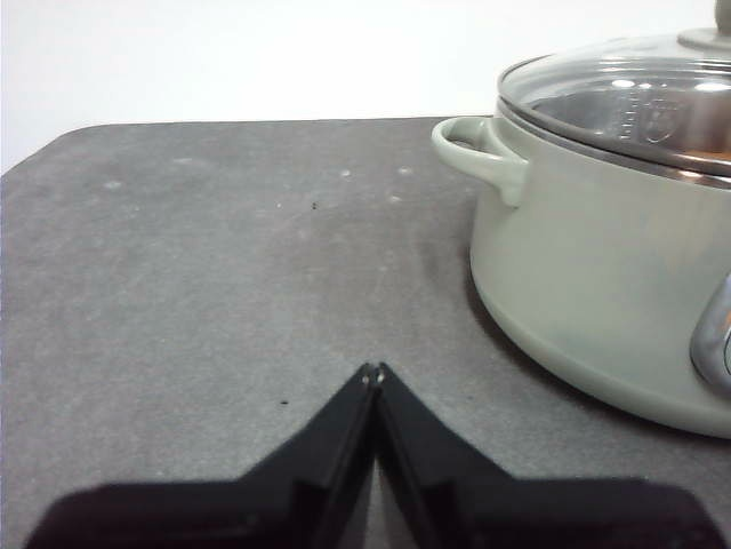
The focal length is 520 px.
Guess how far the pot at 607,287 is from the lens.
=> It's roughly 0.225 m from the lens.
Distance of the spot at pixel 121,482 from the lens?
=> It's about 0.247 m away.
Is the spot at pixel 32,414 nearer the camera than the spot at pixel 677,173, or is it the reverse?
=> I'd say the spot at pixel 677,173.
